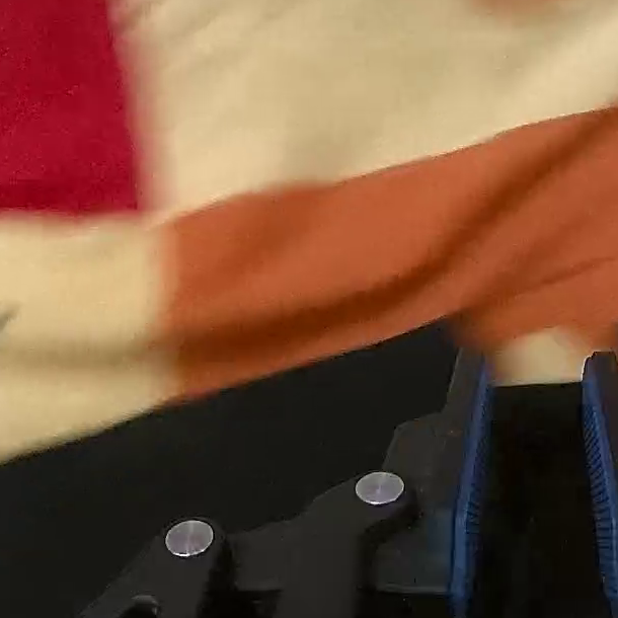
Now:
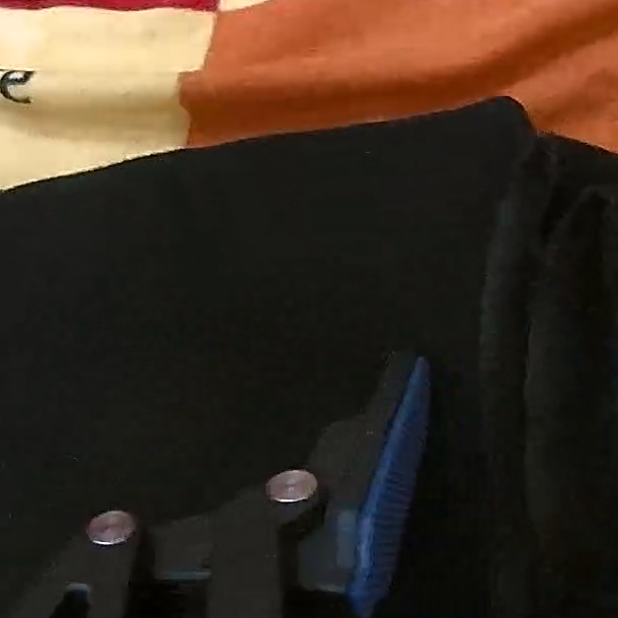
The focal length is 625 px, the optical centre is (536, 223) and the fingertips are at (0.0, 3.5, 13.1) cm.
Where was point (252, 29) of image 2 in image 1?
[198, 242]
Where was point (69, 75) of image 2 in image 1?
[30, 305]
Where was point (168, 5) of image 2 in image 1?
[108, 217]
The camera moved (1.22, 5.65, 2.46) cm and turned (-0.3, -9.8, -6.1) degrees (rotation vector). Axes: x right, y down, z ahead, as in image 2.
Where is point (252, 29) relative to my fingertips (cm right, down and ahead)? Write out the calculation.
Match in image 1: (198, 242)
Lens distortion: too large to triangulate
Depth by eye ~ 17.6 cm
Right of the camera ~ -9.0 cm
Down from the camera ~ -6.1 cm
Offset = (right, down, depth) - fingertips = (-9.0, -6.1, 17.6) - (0.0, 3.5, 13.1) = (-9.0, -9.6, 4.5) cm
Between the fingers? no
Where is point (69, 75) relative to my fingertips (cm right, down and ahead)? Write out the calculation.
Match in image 1: (30, 305)
Lens distortion: too large to triangulate
Depth by eye ~ 14.2 cm
Right of the camera ~ -13.7 cm
Down from the camera ~ -4.4 cm
Offset = (right, down, depth) - fingertips = (-13.7, -4.4, 14.2) - (0.0, 3.5, 13.1) = (-13.7, -7.9, 1.1) cm
Between the fingers? no
